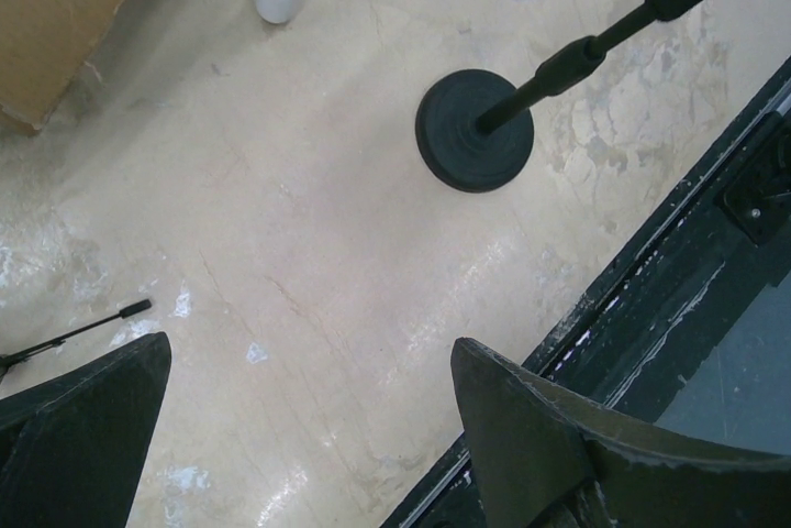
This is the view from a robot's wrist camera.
How much left-right adjustment before the fingers are lined up with the cardboard box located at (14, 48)?
Answer: left 0.168 m
